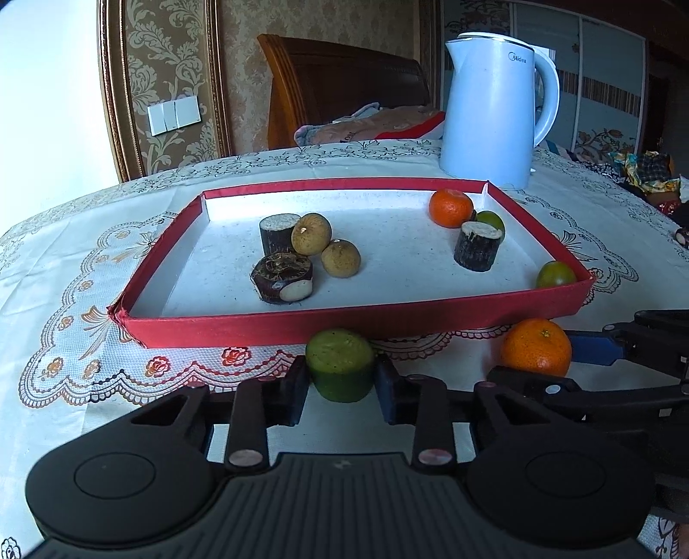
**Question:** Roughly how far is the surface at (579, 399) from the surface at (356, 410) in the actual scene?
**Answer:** roughly 0.105 m

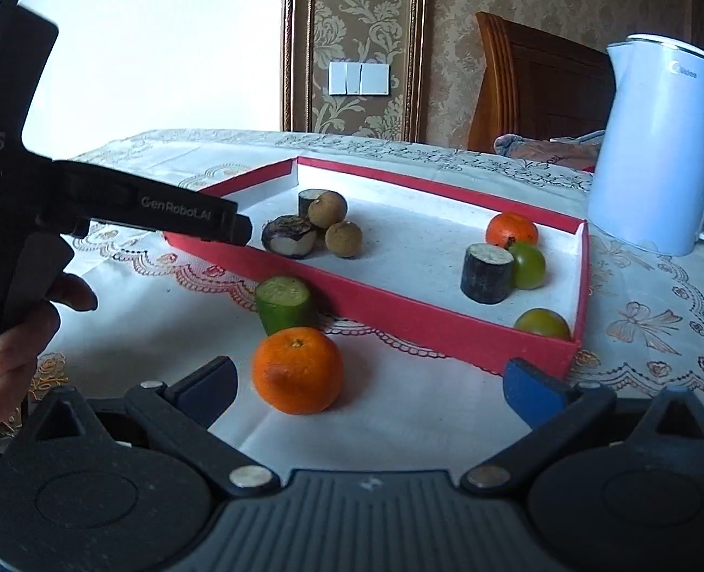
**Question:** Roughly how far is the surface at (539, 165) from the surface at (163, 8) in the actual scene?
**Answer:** roughly 0.955 m

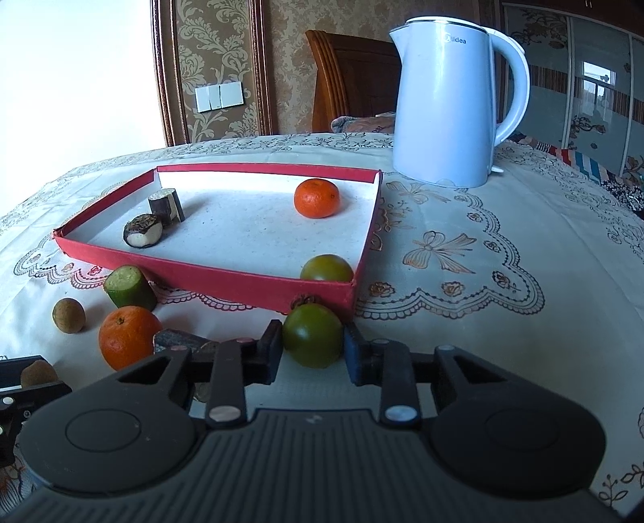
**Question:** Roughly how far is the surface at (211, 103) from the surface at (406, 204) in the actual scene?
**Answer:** roughly 0.889 m

